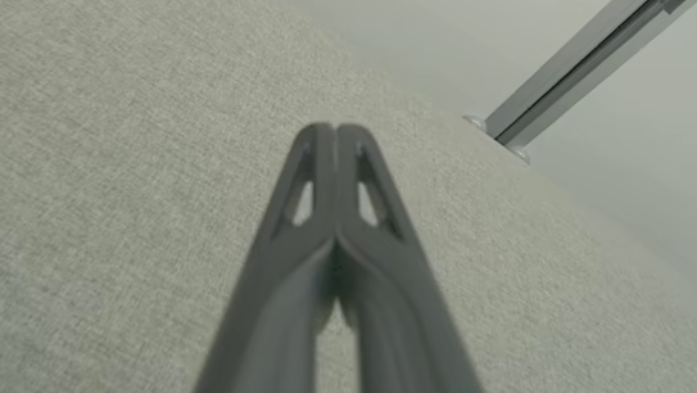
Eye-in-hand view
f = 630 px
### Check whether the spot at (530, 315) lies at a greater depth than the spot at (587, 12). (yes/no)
No

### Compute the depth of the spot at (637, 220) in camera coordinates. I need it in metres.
0.834 m

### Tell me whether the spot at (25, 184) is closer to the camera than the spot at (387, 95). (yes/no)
Yes

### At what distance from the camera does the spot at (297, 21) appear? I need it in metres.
0.406 m

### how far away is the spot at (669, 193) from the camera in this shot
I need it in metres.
0.801 m

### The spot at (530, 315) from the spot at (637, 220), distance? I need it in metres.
0.584 m

